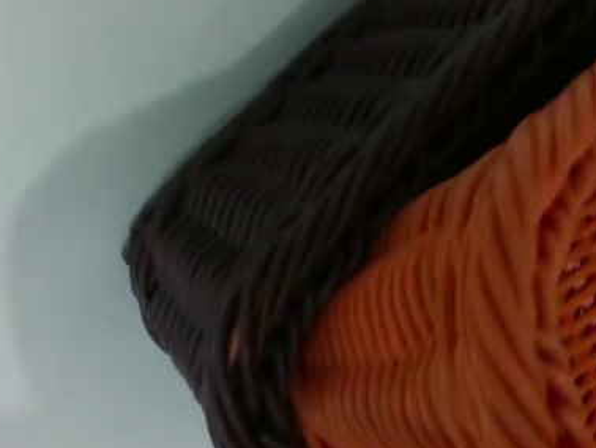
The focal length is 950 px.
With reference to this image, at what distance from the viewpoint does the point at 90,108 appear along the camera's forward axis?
257 millimetres

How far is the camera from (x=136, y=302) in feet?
0.974

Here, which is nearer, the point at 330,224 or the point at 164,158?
the point at 330,224

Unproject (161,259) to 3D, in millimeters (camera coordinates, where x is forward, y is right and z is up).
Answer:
(259, -37, -10)

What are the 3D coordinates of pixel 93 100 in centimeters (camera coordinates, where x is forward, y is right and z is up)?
(25.7, -5.5, 3.4)

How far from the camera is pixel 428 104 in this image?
222 mm

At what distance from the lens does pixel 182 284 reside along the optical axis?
9.63 inches

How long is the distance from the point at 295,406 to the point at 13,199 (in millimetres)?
96

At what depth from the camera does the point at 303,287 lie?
0.211 meters

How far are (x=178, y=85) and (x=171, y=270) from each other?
0.188 feet

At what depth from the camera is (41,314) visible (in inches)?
10.79

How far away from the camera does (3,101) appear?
9.40 inches

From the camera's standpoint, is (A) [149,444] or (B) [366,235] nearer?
(B) [366,235]

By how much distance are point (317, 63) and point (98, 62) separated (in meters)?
0.070

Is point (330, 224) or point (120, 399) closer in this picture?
point (330, 224)

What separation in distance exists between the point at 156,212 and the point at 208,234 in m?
0.031

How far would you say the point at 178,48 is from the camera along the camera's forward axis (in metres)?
0.270

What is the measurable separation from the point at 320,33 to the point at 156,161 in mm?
70

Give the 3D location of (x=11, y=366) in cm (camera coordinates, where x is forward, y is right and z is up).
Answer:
(27.3, -8.1, -4.0)

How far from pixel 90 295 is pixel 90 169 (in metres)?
0.041

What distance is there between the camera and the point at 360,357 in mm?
202
